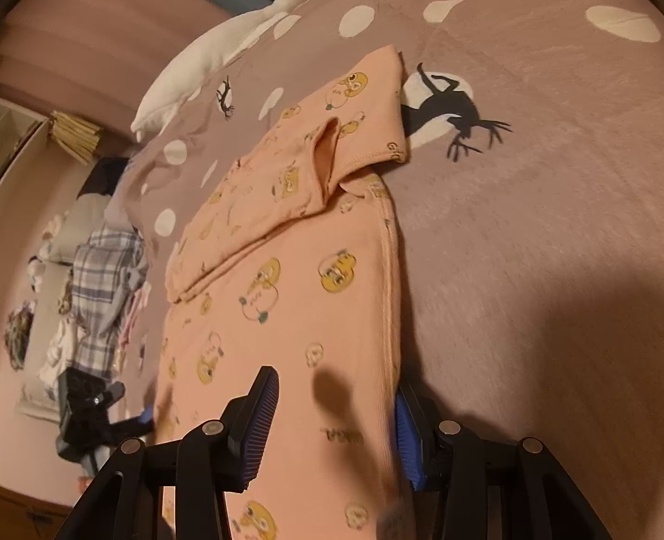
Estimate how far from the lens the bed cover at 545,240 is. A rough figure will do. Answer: 8 centimetres
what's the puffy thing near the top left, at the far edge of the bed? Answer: it looks like a white pillow.
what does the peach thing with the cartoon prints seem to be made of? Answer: it seems to be made of soft fabric.
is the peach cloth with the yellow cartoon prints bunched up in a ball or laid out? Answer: laid out, partly folded over
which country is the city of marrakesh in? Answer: morocco
